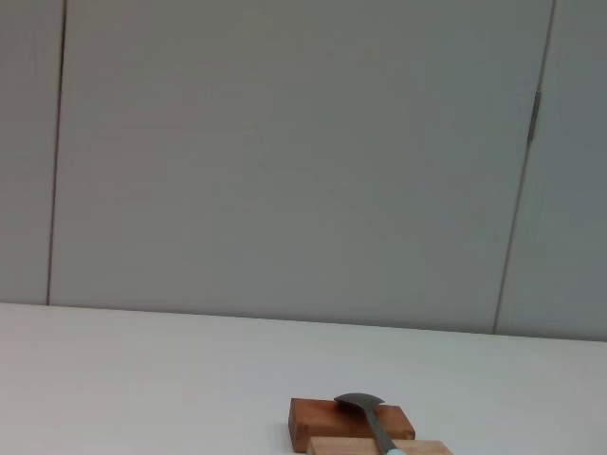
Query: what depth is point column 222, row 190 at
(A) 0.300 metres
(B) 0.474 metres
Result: (B) 0.474 metres
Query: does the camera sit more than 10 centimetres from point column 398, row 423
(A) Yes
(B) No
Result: (A) Yes
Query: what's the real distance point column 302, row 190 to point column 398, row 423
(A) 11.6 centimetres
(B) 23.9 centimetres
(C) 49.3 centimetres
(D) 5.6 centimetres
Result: (B) 23.9 centimetres
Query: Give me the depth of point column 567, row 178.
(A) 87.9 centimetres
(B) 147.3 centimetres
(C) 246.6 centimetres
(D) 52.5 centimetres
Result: (D) 52.5 centimetres
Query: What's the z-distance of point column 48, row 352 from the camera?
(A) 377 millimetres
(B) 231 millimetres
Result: (A) 377 millimetres
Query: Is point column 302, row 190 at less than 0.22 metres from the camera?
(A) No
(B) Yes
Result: (A) No
